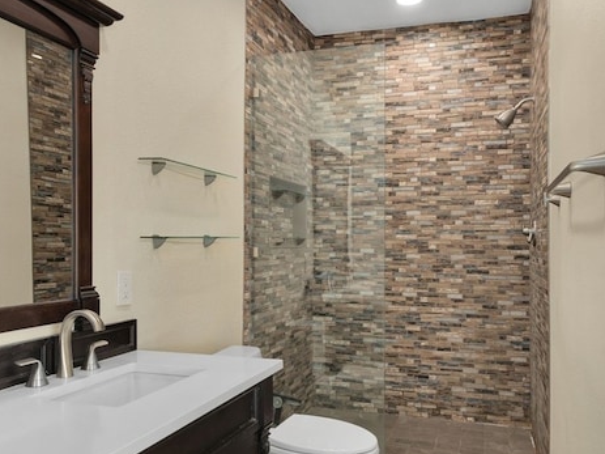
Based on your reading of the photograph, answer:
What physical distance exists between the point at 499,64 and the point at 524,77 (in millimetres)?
183

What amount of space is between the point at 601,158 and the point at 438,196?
243cm

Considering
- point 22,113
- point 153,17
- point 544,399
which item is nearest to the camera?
point 22,113

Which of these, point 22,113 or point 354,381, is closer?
point 22,113

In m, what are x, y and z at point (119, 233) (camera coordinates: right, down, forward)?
(-0.64, 0.02, 1.90)

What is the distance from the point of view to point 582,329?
153 centimetres

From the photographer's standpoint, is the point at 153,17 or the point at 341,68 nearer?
the point at 153,17

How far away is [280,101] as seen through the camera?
9.87ft

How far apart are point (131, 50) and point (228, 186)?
882mm

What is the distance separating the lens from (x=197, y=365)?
5.27ft

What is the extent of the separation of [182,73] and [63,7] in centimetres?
72

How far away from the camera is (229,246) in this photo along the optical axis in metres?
2.71

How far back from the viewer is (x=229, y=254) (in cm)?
270

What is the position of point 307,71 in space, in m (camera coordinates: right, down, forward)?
(0.03, -0.86, 2.97)

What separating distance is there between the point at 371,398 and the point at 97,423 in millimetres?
2019

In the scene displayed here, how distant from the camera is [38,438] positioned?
1.00m

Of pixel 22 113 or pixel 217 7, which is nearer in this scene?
pixel 22 113

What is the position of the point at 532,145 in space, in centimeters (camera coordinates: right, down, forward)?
(143, -50, 326)

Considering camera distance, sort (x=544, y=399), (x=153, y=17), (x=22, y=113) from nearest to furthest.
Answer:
(x=22, y=113) → (x=153, y=17) → (x=544, y=399)

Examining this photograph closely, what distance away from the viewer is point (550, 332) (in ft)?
7.56

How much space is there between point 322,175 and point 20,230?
1.71 m

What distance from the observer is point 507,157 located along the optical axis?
3466 millimetres

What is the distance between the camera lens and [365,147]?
2.87 meters
